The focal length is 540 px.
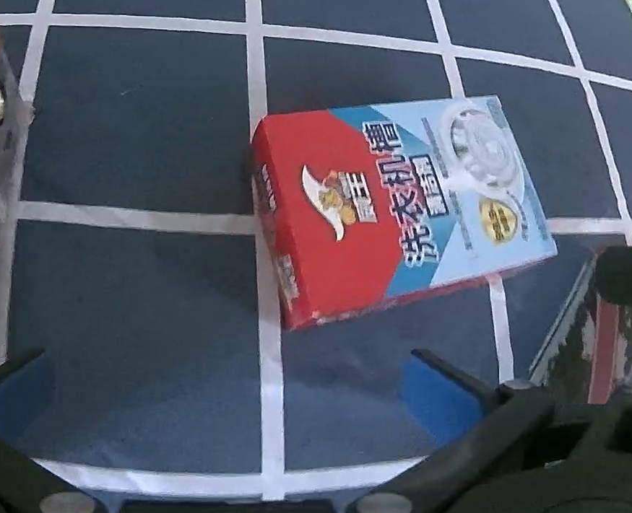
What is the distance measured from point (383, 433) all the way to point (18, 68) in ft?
1.089

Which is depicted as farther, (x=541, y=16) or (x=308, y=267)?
(x=541, y=16)

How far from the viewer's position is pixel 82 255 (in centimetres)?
28.7

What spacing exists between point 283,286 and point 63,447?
150 millimetres

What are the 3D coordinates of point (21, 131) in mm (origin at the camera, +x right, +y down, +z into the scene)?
(-180, -77, 289)

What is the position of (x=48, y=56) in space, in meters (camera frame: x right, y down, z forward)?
(-0.179, -0.136, 0.314)

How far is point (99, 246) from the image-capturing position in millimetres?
291

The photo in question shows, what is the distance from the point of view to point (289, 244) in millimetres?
274

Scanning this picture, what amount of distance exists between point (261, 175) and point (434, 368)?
0.646ft

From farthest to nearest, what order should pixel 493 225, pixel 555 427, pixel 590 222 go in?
1. pixel 590 222
2. pixel 493 225
3. pixel 555 427

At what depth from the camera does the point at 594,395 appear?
1.065 ft

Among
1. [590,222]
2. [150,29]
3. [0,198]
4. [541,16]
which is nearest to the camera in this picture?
[0,198]

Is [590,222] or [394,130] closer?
[394,130]

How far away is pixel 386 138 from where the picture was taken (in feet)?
0.974

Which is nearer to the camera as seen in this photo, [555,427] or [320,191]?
[555,427]

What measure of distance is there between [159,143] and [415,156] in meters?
0.155

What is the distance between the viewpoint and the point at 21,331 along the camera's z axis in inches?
10.43

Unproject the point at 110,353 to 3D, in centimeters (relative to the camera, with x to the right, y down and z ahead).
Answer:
(-11.1, 5.5, 27.6)

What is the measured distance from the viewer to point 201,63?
0.342 m

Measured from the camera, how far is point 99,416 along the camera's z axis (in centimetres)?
26.5

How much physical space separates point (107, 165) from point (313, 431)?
199 millimetres

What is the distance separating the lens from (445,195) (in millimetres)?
297
